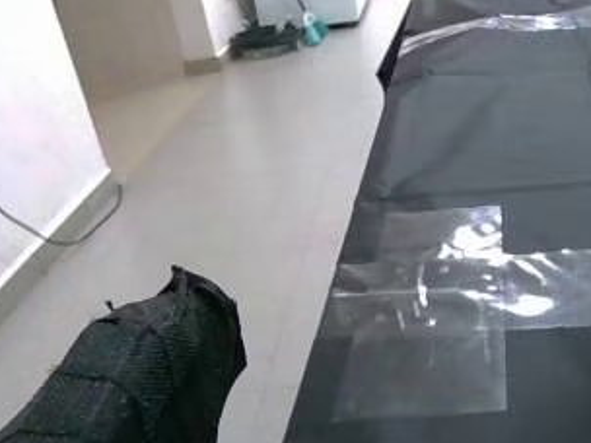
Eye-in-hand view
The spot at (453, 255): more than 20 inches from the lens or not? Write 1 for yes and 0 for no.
0
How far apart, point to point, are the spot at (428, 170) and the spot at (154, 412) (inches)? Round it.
About 13 inches
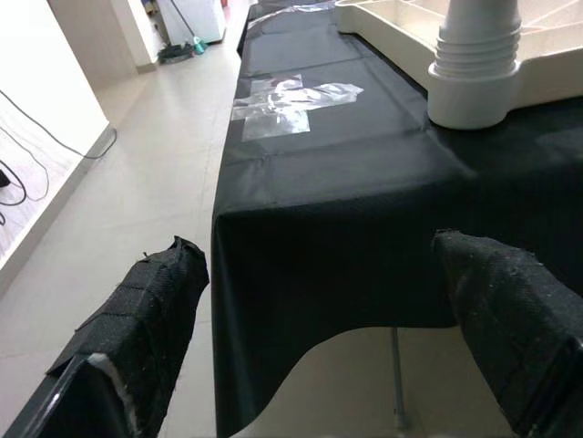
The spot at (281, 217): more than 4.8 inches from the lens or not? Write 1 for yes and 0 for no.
1
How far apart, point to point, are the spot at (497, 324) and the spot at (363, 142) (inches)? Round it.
About 7 inches
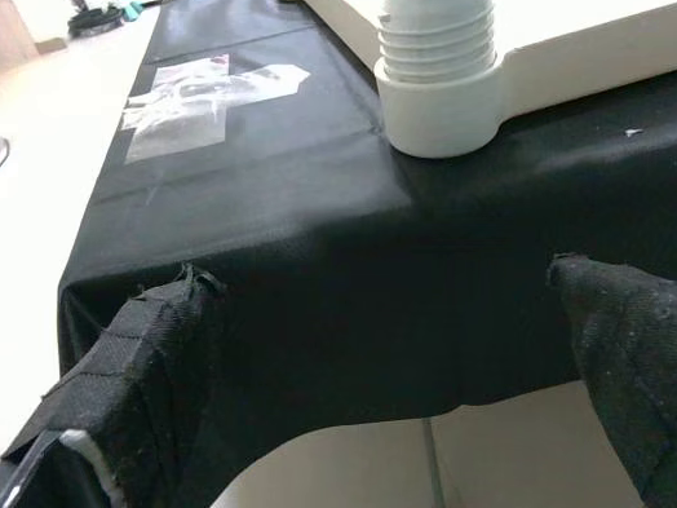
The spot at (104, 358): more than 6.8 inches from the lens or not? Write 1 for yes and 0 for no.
0
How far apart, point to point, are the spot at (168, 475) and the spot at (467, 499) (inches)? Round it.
About 31 inches
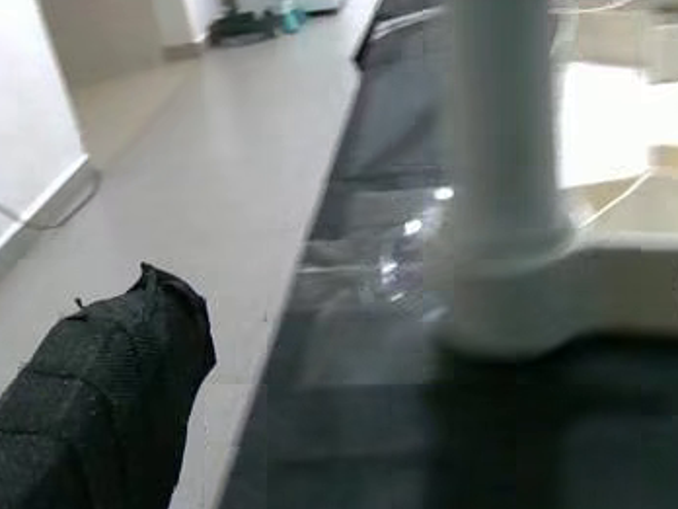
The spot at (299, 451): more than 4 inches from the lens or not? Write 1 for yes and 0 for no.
1
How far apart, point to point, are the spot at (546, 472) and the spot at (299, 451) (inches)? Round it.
About 3 inches
